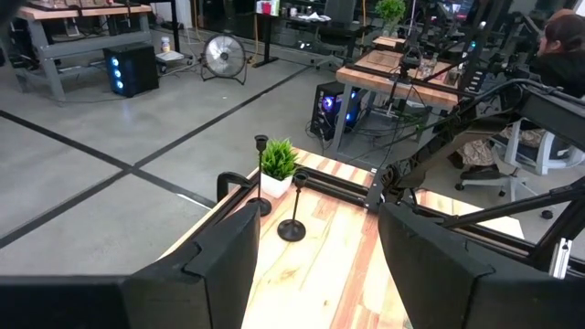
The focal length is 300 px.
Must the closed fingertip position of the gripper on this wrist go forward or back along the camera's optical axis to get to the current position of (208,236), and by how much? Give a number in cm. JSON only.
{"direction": "back", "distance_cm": 3.3}

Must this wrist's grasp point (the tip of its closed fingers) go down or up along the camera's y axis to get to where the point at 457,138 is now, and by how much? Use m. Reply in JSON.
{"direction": "up", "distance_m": 0.071}

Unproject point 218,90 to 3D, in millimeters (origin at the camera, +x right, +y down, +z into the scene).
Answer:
(-967, -975, 3749)

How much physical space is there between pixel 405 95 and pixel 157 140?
2.057 m

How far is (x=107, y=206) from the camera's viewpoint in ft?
6.157

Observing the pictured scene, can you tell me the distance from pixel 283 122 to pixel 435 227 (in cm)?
318.8

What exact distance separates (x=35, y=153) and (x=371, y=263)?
269.0cm

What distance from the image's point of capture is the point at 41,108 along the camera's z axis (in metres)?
2.798

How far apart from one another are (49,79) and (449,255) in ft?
11.899

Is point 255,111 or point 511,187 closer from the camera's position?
point 511,187

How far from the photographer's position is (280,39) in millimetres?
4933

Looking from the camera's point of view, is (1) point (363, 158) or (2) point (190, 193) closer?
(2) point (190, 193)

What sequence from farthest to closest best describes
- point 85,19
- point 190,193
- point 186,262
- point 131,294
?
point 85,19 > point 190,193 > point 186,262 > point 131,294

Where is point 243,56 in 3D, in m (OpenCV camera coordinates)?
(-0.641, -1.400, 3.736)

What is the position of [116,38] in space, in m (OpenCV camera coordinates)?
(-1.868, -1.346, 3.080)

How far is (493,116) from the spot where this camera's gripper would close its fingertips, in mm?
477

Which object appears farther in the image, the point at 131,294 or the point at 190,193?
the point at 190,193

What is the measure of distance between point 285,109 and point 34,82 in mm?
2673

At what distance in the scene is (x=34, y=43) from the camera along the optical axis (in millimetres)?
2534

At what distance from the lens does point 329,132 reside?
2.848 m

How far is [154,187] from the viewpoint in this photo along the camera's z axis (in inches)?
82.00

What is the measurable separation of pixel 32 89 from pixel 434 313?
4275mm

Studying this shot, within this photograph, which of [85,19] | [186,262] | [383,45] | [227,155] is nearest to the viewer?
[186,262]

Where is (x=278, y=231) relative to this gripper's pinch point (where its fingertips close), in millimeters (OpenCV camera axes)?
(-49, 139, 613)

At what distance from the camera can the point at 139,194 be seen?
6.598 feet

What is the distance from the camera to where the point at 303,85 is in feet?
14.201

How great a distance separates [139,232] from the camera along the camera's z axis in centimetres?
173.3
